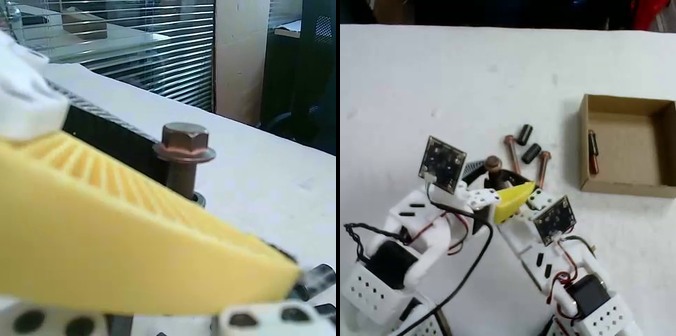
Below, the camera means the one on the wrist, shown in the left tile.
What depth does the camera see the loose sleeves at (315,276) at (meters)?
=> ~0.246 m
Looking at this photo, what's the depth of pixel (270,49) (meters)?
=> ~2.001 m
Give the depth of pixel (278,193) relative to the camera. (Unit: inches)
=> ~14.1 in
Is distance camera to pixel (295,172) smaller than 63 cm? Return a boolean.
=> True
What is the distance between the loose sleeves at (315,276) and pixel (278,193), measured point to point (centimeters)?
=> ~12.6 cm
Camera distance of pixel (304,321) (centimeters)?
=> ~7.4 cm
